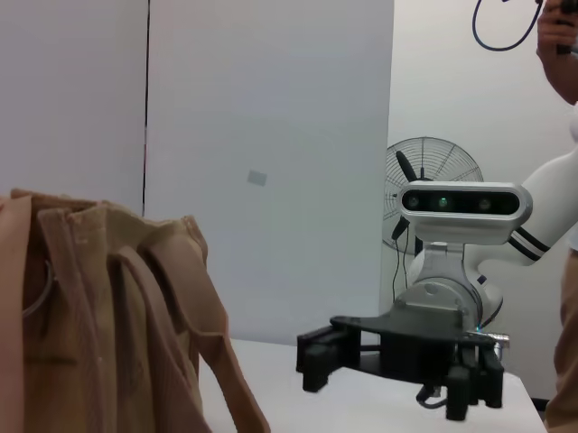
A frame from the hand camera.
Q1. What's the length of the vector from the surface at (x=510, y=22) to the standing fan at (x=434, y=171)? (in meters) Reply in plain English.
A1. approx 0.74 m

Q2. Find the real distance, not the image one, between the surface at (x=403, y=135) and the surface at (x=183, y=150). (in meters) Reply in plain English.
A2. 1.90 m

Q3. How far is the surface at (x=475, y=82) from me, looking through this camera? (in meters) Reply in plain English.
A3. 2.58 m from the camera.

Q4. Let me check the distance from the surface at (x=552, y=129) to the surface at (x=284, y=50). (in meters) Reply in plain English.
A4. Estimated: 2.06 m.

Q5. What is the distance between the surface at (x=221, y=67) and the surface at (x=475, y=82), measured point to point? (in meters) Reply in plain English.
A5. Estimated: 1.98 m.

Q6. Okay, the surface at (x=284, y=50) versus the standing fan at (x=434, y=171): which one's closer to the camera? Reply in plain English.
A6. The surface at (x=284, y=50) sits closer.

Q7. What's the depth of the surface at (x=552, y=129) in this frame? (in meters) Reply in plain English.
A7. Roughly 2.54 m from the viewpoint.

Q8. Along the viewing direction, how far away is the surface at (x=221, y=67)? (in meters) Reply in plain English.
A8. It's roughly 0.92 m from the lens.

